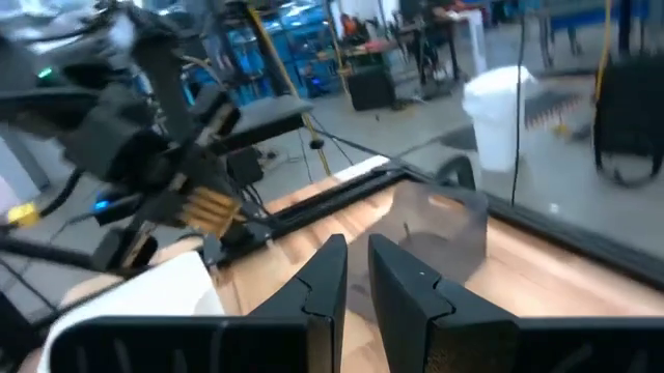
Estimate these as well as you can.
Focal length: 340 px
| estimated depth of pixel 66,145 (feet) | 0.8 |
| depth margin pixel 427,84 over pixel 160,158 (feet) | 14.0 |
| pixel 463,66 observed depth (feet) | 15.1 |
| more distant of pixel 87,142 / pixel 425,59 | pixel 425,59 |
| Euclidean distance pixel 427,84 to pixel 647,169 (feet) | 10.0 |
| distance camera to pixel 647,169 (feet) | 6.0 |
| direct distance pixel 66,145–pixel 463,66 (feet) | 16.6 |
